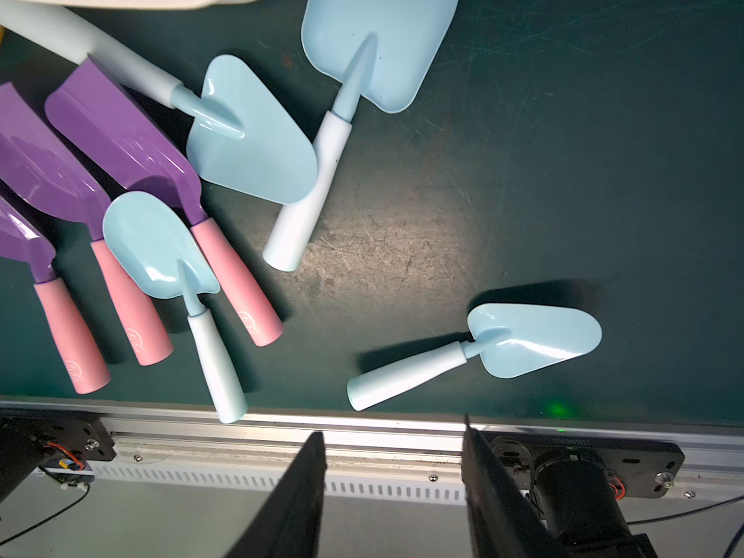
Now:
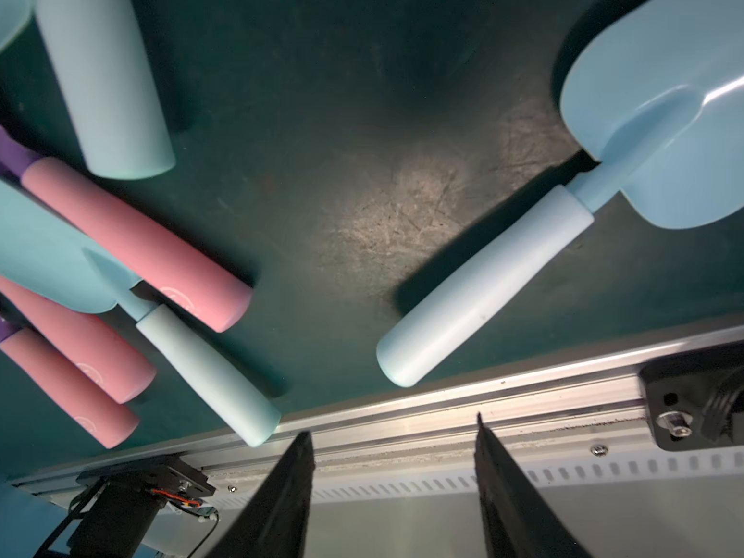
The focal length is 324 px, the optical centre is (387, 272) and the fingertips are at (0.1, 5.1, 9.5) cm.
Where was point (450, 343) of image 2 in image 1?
[386, 394]
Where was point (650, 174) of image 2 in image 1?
[491, 352]
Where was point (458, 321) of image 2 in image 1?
[394, 384]
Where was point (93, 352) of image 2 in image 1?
[143, 323]
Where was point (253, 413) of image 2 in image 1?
[234, 401]
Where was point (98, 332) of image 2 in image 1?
[150, 310]
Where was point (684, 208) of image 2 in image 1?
[500, 369]
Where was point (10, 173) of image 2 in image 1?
[186, 220]
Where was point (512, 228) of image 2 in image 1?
[433, 351]
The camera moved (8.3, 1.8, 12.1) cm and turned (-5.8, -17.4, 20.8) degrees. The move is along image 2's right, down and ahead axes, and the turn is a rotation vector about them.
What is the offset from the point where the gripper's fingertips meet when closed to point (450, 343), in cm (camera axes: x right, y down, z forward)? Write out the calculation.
Match in image 1: (386, 394)
Lens distortion: small
Corrected for the turn = (386, 394) rotated by (5.8, 17.4, -20.8) degrees = (524, 339)
Parallax in x = 524 - 450 = 74 px
Pixels from centre = 524 - 387 = 137 px
Depth = (focal length × move right - pixels from centre × move ahead) / parallax = (324 × 8.3 - 137 × 12.1) / 74 = (2689.2 - 1657.7) / 74 = 1031.5 / 74 = 13.9 cm
Right of the camera ≈ 2.7 cm
Down from the camera ≈ 2.8 cm
Offset = (right, down, depth) - fingertips = (2.7, 2.8, 13.9) - (0.1, 5.1, 9.5) = (2.6, -2.3, 4.4) cm
Between the fingers? no
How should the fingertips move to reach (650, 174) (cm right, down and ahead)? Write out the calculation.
Match in image 1: (491, 352)
Lens distortion: small, but non-square pixels can throw off triangulation
Depth ≈ 10.7 cm
Right of the camera ≈ 8.7 cm
Down from the camera ≈ -3.0 cm
Offset = (right, down, depth) - fingertips = (8.7, -3.0, 10.7) - (0.1, 5.1, 9.5) = (8.6, -8.1, 1.2) cm
Between the fingers? no
